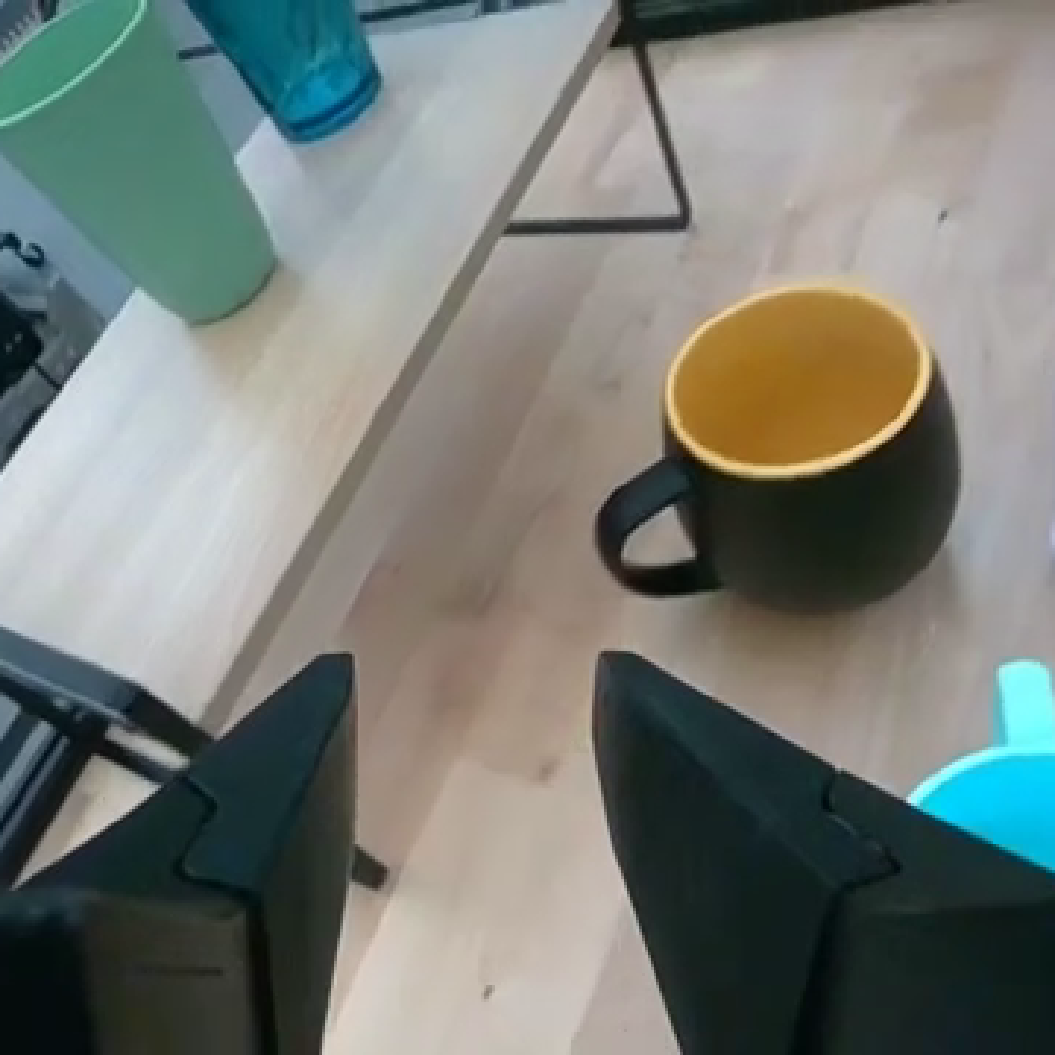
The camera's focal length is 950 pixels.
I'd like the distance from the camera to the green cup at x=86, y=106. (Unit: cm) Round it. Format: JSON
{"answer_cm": 34}
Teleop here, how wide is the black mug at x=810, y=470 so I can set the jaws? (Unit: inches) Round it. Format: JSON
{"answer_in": 4}
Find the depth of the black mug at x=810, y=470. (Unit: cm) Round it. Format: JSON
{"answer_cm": 30}
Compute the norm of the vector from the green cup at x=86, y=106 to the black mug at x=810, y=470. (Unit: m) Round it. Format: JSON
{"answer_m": 0.28}
